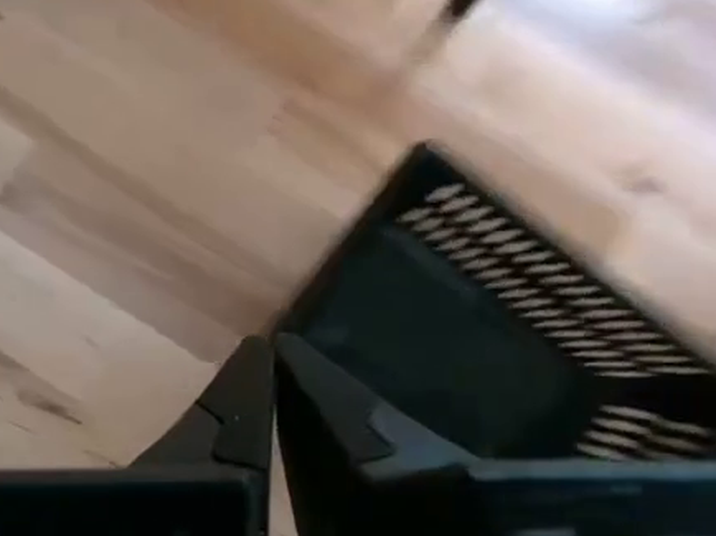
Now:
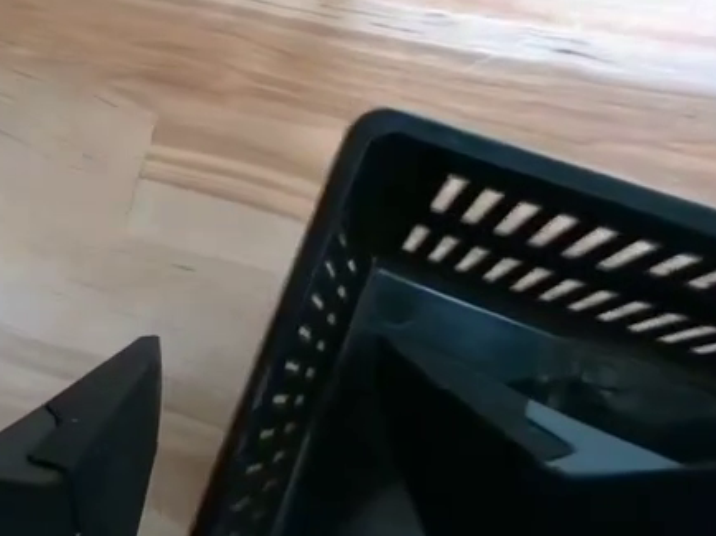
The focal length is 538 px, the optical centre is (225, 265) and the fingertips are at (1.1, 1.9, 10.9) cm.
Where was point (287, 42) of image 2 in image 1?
[377, 79]
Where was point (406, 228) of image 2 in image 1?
[407, 208]
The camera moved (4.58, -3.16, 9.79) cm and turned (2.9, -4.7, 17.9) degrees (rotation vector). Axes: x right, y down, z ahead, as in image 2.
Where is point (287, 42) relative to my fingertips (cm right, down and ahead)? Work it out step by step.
Match in image 1: (377, 79)
Lens distortion: small
Without the rotation = (377, 79) rotated by (-2.9, 4.7, -17.9) degrees = (360, 60)
Parallax in x = 360 − 287 = 73 px
Pixels from centre = 360 − 225 = 135 px
Depth = (focal length × move right − pixels from centre × move ahead) / parallax = (538 × 4.58 − 135 × 9.79) / 73 = (2464.04 − 1321.65) / 73 = 1142.39 / 73 = 15.6 cm
Right of the camera = (x − centre x) × depth / focal length = (287 − 225) × 15.6 / 538 = 1.8 cm
Down from the camera = (y − centre y) × depth / focal length = (42 − 265) × 15.6 / 538 = -6.5 cm
From the fingertips = (right, down, depth) − fingertips = (1.8, -6.5, 15.6) − (1.1, 1.9, 10.9) = (0.7, -8.4, 4.7) cm
Between the fingers? no
